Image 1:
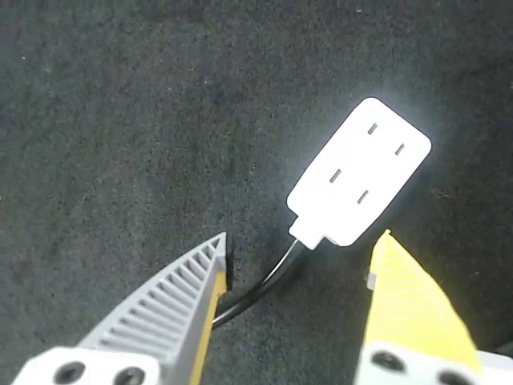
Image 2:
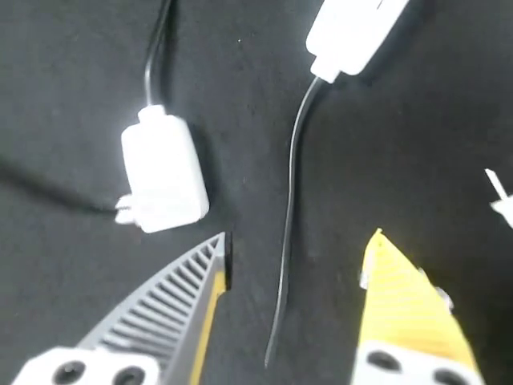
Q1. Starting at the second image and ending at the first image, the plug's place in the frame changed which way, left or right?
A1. right

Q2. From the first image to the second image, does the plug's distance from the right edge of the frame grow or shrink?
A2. grow

